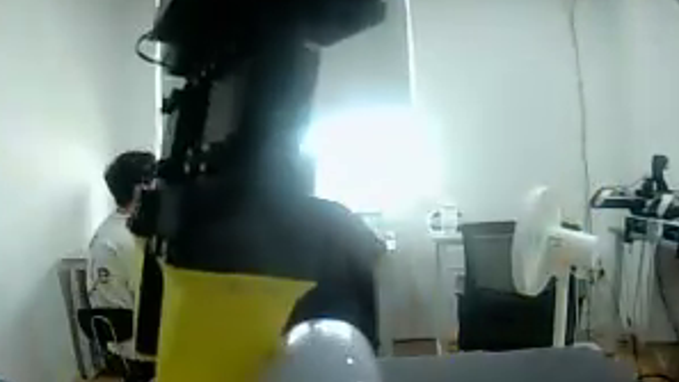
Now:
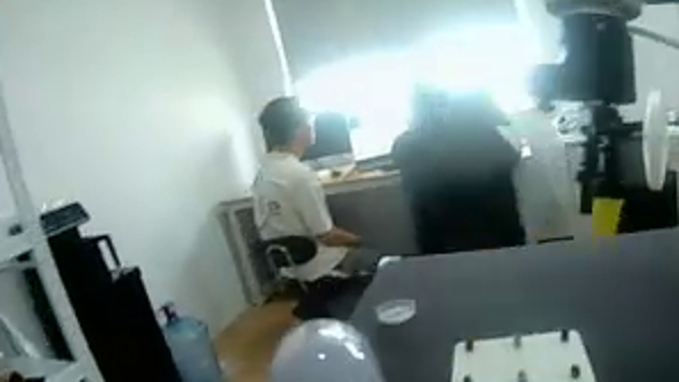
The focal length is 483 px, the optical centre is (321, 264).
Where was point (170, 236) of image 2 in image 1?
[2, 287]
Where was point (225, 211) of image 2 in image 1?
[66, 269]
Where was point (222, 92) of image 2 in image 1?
[88, 139]
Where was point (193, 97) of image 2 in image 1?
[54, 140]
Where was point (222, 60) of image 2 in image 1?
[95, 107]
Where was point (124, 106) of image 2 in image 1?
out of view
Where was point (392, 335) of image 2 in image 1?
out of view
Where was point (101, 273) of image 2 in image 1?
out of view
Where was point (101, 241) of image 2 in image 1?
out of view
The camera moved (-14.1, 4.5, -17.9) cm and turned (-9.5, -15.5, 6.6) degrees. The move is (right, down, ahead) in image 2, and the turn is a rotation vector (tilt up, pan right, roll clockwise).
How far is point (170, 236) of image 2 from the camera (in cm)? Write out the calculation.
Same point in image 1: (2, 287)
Lens distortion: too large to triangulate
Depth by eye ~ 237.5 cm
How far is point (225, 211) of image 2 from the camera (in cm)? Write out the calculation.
Same point in image 1: (66, 269)
Lens distortion: too large to triangulate
Depth by eye ~ 273.4 cm
